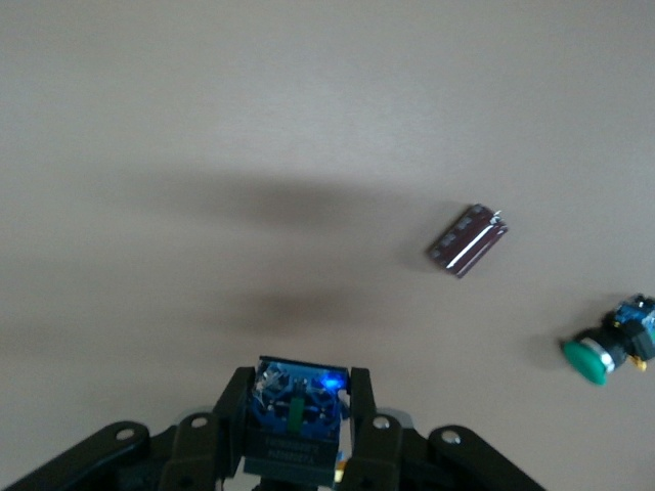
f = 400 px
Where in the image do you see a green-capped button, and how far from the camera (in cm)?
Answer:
column 599, row 351, 30.4 centimeters
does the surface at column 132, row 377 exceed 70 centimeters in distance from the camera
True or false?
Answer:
false
